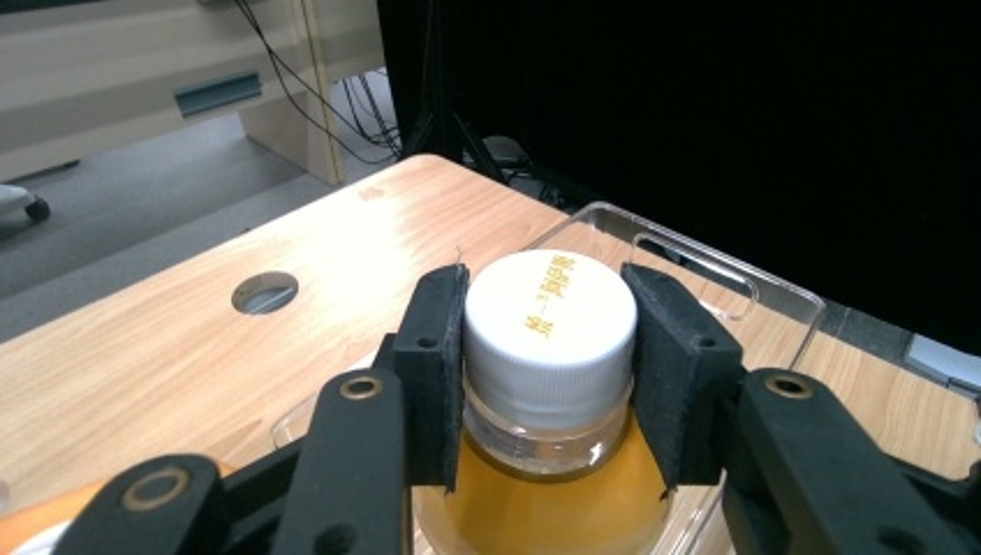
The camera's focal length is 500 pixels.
In a y-up frame laid over the photo, is the y component of the offset vector from the white cap at pixel (549, 317) toward the bottle at pixel (561, 491) positive or negative?
negative
If y counts upward from the bottom of the image, does max(y of the white cap at pixel (549, 317), y of the bottle at pixel (561, 491)) equal the y of the white cap at pixel (549, 317)?
yes
